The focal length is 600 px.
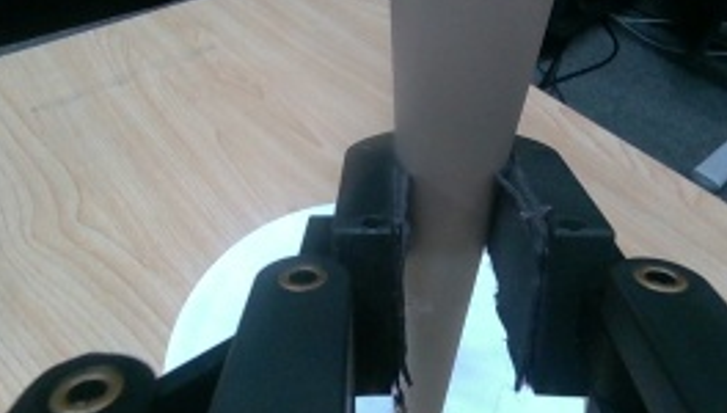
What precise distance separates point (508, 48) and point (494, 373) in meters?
0.266

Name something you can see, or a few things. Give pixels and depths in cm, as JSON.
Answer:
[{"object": "spoon", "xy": [480, 6], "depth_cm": 6.7}]

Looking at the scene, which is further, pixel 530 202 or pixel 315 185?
pixel 315 185

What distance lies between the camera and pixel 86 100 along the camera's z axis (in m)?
0.452

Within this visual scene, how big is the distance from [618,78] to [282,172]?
1.381 meters

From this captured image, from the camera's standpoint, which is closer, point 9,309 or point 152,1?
point 9,309

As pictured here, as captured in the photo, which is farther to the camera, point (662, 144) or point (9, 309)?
point (662, 144)

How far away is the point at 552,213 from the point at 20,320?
1.068ft

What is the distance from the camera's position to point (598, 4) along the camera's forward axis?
167.6 cm

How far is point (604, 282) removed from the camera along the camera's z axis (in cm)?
7.3

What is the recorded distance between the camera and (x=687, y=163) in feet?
4.322

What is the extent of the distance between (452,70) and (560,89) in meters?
1.528

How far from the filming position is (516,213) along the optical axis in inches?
3.27

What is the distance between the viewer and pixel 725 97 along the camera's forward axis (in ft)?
4.966

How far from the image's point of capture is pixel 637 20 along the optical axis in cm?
174.8

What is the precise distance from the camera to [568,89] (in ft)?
4.904

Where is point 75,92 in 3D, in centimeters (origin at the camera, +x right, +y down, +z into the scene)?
(-21.8, -8.7, 45.6)

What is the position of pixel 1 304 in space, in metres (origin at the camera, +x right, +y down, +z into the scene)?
(-0.193, 0.052, 0.331)
